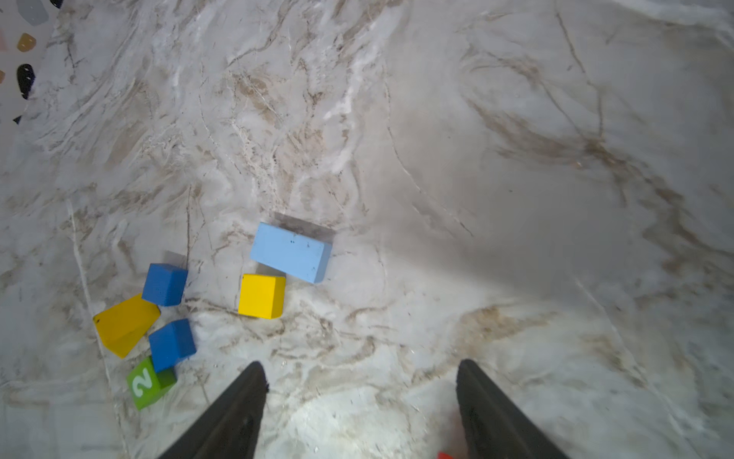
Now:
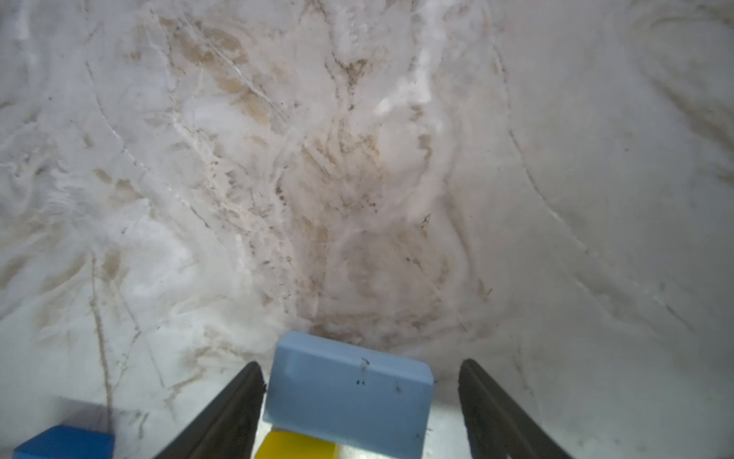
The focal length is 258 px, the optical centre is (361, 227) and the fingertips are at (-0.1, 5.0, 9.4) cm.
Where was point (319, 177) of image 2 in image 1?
[293, 150]
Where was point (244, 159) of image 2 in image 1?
[261, 141]
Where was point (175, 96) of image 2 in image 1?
[234, 111]
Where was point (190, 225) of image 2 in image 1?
[233, 172]
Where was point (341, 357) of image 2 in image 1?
[286, 231]
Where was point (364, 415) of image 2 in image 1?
[292, 257]
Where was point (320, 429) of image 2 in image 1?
[273, 263]
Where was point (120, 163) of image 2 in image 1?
[207, 142]
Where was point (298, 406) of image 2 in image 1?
[265, 252]
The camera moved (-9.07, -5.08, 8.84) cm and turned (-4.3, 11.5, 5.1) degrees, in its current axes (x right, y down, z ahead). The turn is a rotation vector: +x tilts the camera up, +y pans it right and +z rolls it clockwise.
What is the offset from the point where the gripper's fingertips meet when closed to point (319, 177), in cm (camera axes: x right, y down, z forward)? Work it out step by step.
In image 1: (293, 150)
Lens distortion: small
Corrected for the turn = (293, 150) rotated by (4.3, -11.5, -5.1) degrees = (222, 131)
Disparity in x = 222 − 319 = -97 px
Pixels from centre = 222 − 361 = -139 px
Depth = (focal length × move right − pixels from centre × move ahead) ÷ disparity = (258 × (-9.07) − (-139) × 8.84) ÷ (-97) = (-2340.06 − (-1228.76)) ÷ (-97) = -1111.3 ÷ (-97) = 11.5 cm
Right of the camera = (x − centre x) × depth ÷ focal length = (319 − 361) × 11.5 ÷ 258 = -1.9 cm
Down from the camera = (y − centre y) × depth ÷ focal length = (177 − 227) × 11.5 ÷ 258 = -2.2 cm
Offset = (right, down, depth) − fingertips = (-1.9, -2.2, 11.5) − (-0.1, 5.0, 9.4) = (-1.8, -7.2, 2.1) cm
Between the fingers? no
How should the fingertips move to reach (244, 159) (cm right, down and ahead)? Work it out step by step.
In image 1: (261, 141)
Lens distortion: small
Corrected for the turn = (261, 141) rotated by (4.3, -11.5, -5.1) degrees = (182, 121)
Disparity in x = 182 − 244 = -62 px
Pixels from centre = 182 − 361 = -179 px
Depth = (focal length × move right − pixels from centre × move ahead) ÷ disparity = (258 × (-9.07) − (-179) × 8.84) ÷ (-62) = (-2340.06 − (-1582.36)) ÷ (-62) = -757.7 ÷ (-62) = 12.2 cm
Right of the camera ≈ -5.6 cm
Down from the camera ≈ -3.0 cm
Offset = (right, down, depth) − fingertips = (-5.6, -3.0, 12.2) − (-0.1, 5.0, 9.4) = (-5.5, -8.0, 2.8) cm
Between the fingers? no
